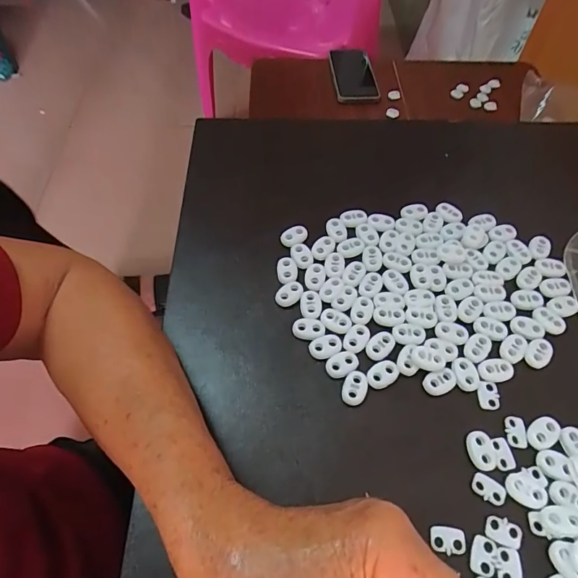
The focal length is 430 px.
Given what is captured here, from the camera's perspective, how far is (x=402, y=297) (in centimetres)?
31.1

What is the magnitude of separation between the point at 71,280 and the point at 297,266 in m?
0.154

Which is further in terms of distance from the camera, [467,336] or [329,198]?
[329,198]

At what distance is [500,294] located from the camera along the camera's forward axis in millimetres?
313

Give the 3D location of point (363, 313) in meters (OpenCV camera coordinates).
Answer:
(0.053, 0.017, 0.304)

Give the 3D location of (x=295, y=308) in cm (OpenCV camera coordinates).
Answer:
(0.5, 1.4, 30.8)

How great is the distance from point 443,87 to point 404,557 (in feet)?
2.892

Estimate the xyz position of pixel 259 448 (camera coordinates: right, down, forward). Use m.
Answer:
(-0.018, 0.099, 0.263)

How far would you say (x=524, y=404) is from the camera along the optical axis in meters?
0.271

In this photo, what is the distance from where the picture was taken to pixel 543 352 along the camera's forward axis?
290mm

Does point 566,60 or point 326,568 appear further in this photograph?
point 566,60

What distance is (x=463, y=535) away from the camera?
0.771 ft

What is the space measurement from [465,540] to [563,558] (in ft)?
0.162

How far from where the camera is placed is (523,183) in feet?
1.480

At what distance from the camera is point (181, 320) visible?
30.3cm

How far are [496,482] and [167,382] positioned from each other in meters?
0.197

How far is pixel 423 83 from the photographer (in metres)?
0.837

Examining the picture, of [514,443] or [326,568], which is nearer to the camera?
[326,568]

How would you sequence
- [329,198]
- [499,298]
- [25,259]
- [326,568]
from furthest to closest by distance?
[329,198] > [499,298] > [25,259] > [326,568]

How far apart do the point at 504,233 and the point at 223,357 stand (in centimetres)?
24.3

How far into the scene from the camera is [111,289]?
26.9 cm

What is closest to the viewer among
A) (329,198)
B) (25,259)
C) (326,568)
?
(326,568)

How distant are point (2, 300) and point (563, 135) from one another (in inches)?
19.97
